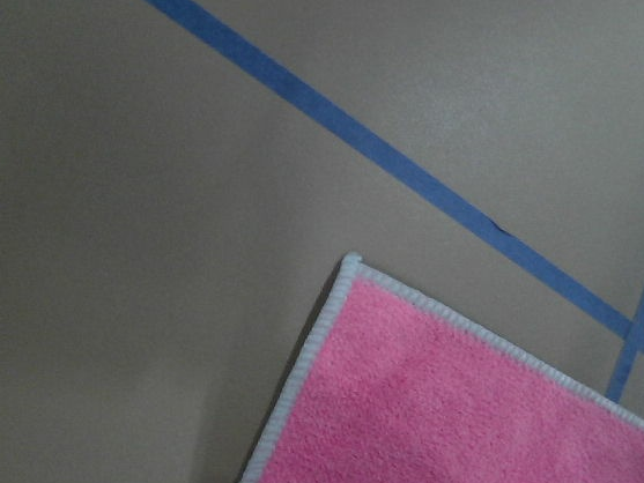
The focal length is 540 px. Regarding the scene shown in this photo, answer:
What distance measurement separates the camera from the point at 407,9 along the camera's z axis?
0.222 m

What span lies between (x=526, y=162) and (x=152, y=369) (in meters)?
0.180

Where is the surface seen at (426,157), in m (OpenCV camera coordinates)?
(0.043, -0.035, 0.224)

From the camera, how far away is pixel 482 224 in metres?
0.233

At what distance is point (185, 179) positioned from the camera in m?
0.189

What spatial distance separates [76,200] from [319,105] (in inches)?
3.67

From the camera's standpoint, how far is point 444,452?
0.221m

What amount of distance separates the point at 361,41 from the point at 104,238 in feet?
0.403

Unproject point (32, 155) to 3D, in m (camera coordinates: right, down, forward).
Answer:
(-0.092, -0.027, 0.173)

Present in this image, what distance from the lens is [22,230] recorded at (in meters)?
0.171

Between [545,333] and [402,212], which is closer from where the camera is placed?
[402,212]

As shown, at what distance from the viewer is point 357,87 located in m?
0.213

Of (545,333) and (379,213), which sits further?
(545,333)

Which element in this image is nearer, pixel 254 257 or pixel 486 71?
pixel 254 257

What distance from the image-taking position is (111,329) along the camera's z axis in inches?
7.07

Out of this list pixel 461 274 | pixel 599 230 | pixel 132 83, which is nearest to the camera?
pixel 132 83

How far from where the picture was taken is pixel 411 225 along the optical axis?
22.1cm

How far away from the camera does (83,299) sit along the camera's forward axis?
6.96 inches

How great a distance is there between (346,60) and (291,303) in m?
0.097

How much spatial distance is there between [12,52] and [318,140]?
105 mm

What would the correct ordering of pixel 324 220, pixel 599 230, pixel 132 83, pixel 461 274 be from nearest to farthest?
1. pixel 132 83
2. pixel 324 220
3. pixel 461 274
4. pixel 599 230

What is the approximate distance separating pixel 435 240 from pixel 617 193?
107 millimetres

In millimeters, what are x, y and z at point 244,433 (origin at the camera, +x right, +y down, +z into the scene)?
(-28, 70, 194)
